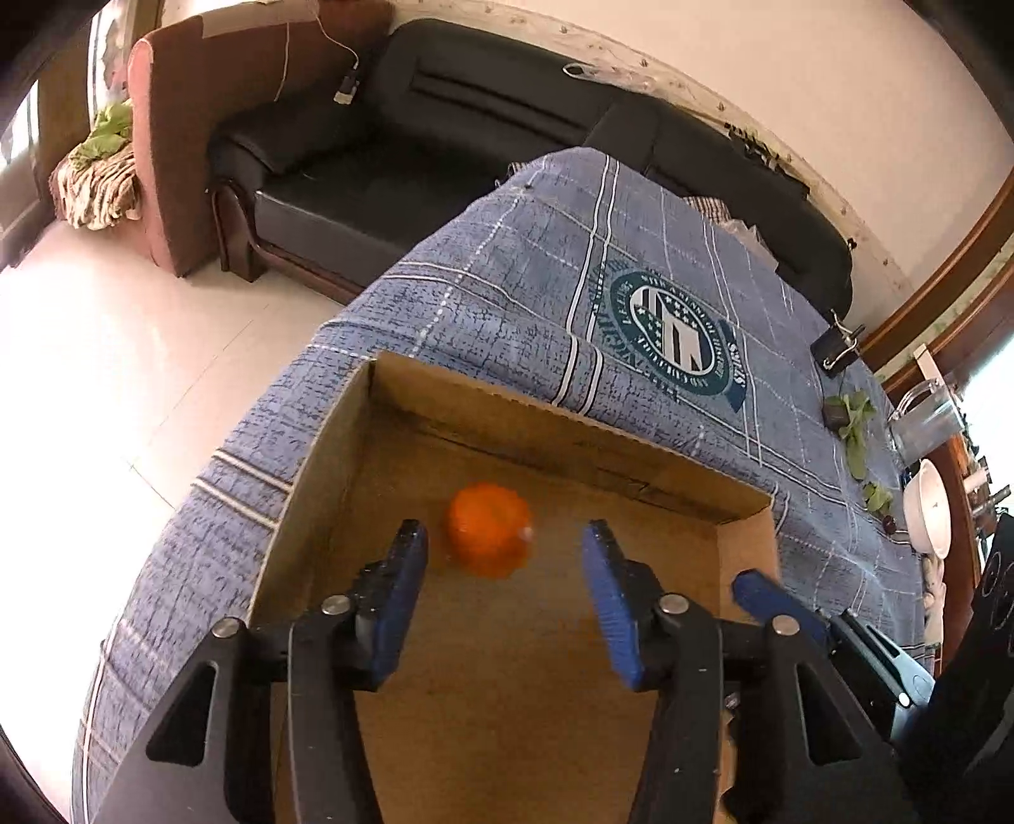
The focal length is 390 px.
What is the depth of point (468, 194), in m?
0.931
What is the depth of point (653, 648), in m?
0.065
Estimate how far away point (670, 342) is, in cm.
26.4
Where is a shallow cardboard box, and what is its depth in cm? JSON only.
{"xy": [570, 437], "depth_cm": 14.9}
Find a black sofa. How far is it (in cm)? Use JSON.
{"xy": [443, 127], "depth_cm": 93.9}
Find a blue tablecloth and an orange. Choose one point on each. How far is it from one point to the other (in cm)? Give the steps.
Blue tablecloth: pixel (539, 285), depth ≈ 23.6 cm
Orange: pixel (488, 529), depth ≈ 12.0 cm
Difference in the image plane ≈ 12.5 cm
Depth difference = 23.6 − 12.0 = 11.6 cm
Distance = √(difference in the image plane² + depth difference²) = √(12.5² + 11.6²) = 17.1 cm
